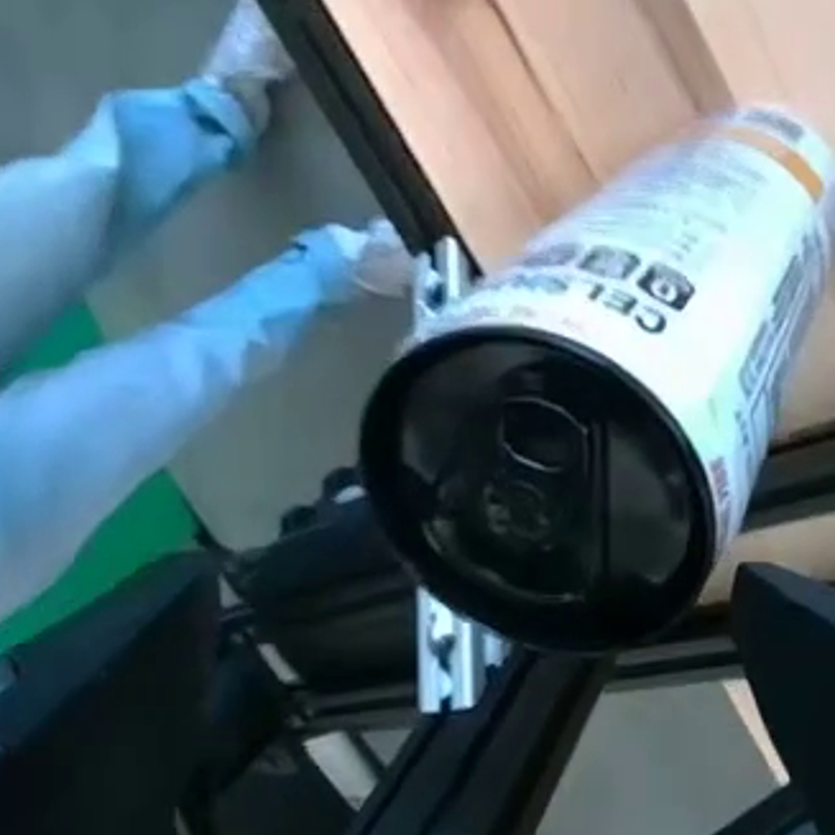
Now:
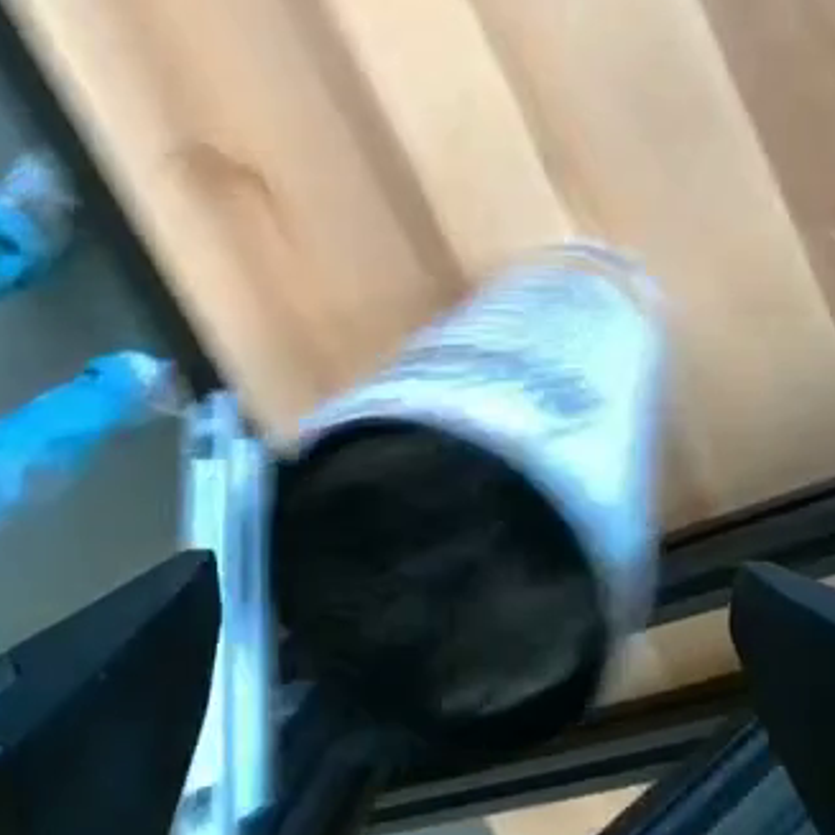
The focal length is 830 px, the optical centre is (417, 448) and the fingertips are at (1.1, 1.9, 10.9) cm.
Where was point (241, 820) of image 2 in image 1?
[488, 667]
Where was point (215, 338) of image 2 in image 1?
[442, 185]
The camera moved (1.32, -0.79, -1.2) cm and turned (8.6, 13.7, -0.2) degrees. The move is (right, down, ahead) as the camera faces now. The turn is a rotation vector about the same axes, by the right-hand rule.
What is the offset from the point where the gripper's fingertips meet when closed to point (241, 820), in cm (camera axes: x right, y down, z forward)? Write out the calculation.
Same point in image 1: (488, 667)
Lens distortion: too large to triangulate
Estimated depth ≈ 22.6 cm
Right of the camera = (x - centre x) * depth / focal length = (241 - 417) * 22.6 / 830 = -4.8 cm
Down from the camera = (y - centre y) * depth / focal length = (820 - 448) * 22.6 / 830 = 10.1 cm
From the fingertips = (right, down, depth) - fingertips = (-4.8, 10.1, 22.6) - (1.1, 1.9, 10.9) = (-5.9, 8.2, 11.7) cm
Between the fingers? no
